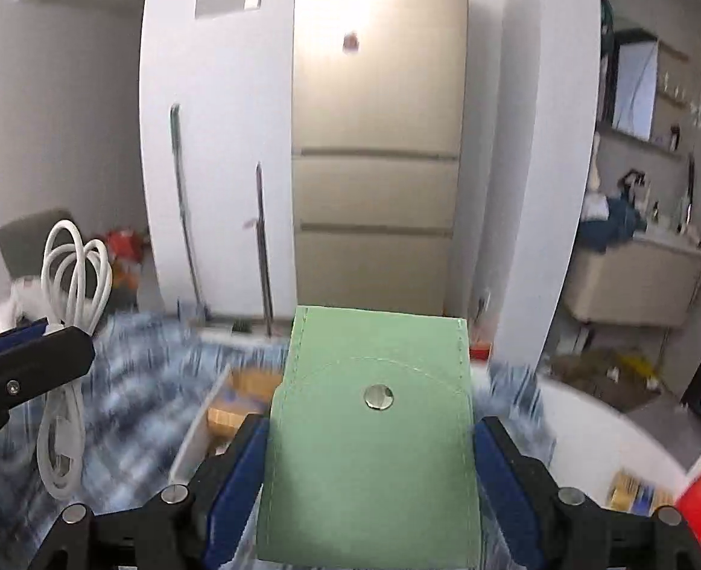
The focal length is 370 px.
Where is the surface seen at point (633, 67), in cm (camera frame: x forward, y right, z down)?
(120.6, 137.7, -115.4)

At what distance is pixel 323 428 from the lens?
0.114 meters

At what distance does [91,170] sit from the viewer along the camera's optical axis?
2.531 metres

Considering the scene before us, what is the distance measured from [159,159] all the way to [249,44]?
2.323ft

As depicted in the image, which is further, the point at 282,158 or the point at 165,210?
the point at 165,210

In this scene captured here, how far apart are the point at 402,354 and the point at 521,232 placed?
1.255m

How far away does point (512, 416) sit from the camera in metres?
0.376

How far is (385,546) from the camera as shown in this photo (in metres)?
0.090

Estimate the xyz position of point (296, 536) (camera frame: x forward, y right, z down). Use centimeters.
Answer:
(9.2, -1.7, 7.4)

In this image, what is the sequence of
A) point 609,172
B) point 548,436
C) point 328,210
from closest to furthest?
point 548,436 → point 328,210 → point 609,172

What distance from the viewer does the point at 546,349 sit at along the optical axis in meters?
1.780

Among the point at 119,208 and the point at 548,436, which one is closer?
the point at 548,436

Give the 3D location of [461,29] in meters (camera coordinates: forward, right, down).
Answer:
(0.883, 0.314, -0.778)

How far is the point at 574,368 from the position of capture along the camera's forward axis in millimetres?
1652

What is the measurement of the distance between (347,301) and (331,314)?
116.1 centimetres

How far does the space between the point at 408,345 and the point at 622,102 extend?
200.8 centimetres

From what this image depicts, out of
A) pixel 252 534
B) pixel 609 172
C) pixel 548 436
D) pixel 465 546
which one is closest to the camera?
pixel 465 546

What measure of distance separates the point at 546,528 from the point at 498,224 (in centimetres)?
152.5

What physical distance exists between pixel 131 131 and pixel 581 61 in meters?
3.532

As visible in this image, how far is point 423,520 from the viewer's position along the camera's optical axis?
9.5 cm

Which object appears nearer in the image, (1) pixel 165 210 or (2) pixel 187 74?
(2) pixel 187 74

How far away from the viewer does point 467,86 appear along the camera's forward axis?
55.67 inches

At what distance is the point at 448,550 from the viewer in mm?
89
